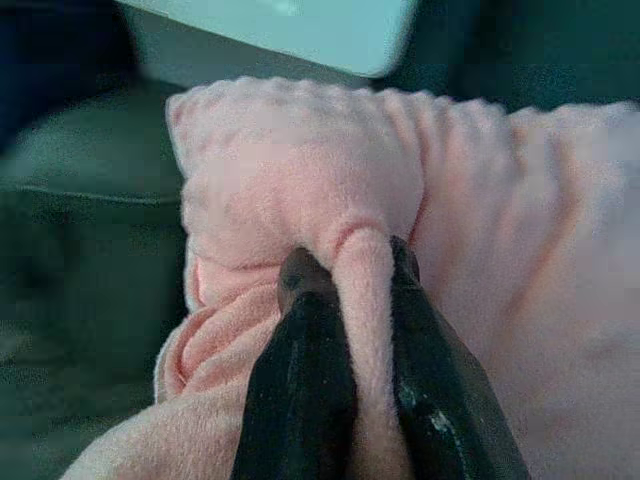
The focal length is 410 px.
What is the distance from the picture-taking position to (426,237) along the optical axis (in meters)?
0.116

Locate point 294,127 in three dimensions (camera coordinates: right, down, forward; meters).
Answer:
(-0.008, -0.029, 0.107)

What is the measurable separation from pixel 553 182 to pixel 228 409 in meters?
0.111

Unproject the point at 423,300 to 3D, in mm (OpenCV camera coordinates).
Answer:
(16, 10, 67)

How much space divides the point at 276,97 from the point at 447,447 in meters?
0.120

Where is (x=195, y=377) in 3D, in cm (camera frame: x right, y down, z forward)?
(-2.8, 3.0, 8.9)

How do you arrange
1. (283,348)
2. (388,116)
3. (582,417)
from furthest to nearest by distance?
(388,116) → (582,417) → (283,348)

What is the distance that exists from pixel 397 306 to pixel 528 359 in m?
0.054

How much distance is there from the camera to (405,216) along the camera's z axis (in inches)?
4.31

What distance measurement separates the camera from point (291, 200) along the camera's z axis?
8.9cm

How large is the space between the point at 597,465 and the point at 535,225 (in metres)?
0.059

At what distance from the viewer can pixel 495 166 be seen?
4.90 inches

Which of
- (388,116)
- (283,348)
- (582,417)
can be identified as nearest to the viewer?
(283,348)

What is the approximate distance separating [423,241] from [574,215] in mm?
43

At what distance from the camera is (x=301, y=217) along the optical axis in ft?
0.282

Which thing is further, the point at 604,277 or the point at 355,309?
the point at 604,277

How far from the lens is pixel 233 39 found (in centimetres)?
42.8

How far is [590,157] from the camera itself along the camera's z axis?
132 mm

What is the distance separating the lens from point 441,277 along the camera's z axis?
0.365 ft

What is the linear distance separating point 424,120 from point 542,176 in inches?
1.62

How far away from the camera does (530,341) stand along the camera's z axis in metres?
0.101

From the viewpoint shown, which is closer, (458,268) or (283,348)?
(283,348)

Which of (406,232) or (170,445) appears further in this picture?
(406,232)
